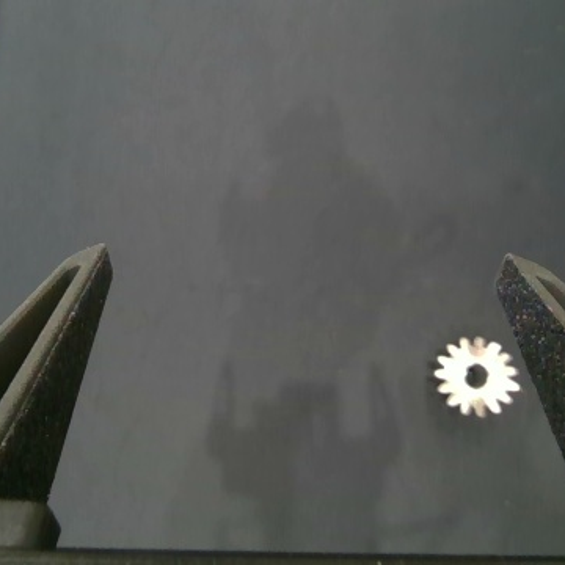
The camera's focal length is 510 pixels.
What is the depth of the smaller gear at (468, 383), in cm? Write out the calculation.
Actual size ≈ 5.4 cm
Edges: (448, 404), (502, 351)
Size in the image = sqrt((502 - 448)^2 + (404 - 351)^2) = 76 px
Depth = focal length * actual size / size in the image = 510 * 5.4 / 76 = 36.2 cm
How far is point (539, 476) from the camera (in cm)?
34.6
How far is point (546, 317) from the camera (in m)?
0.10
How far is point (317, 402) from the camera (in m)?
0.37
